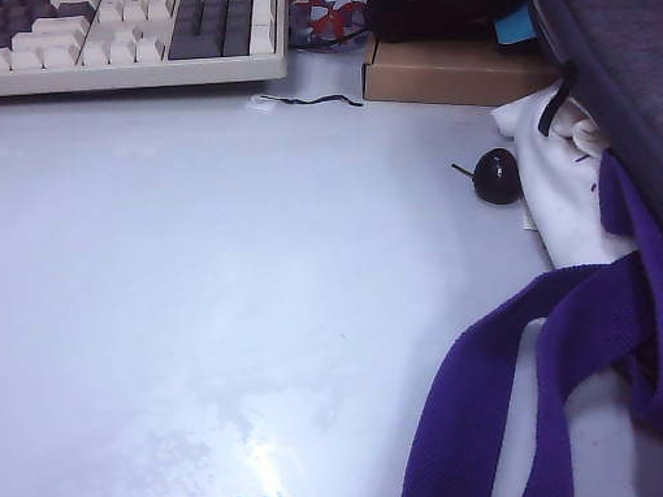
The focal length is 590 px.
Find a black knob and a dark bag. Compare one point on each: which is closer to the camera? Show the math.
Black knob: at (497, 173), depth: about 33.4 cm
Dark bag: at (650, 115), depth: about 23.4 cm
Compare the depths: 23.4 < 33.4
Answer: dark bag
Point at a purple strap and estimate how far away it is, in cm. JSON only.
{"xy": [553, 419], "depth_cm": 20.2}
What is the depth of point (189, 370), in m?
0.270
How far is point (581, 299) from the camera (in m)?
0.221
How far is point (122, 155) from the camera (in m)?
0.398
